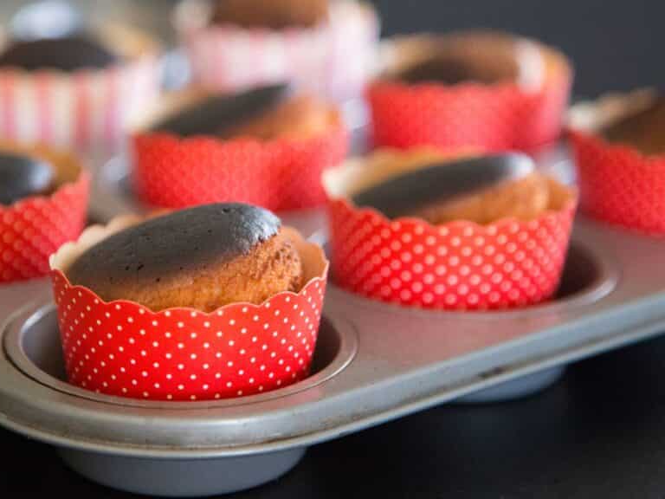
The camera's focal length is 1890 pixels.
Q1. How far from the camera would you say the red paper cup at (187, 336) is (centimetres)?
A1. That's 43.5 centimetres.

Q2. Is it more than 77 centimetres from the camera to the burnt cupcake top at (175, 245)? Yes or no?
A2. No.

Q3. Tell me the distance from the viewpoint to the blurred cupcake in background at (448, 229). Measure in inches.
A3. Looks like 19.2 inches.

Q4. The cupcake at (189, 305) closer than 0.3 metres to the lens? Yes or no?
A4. No.

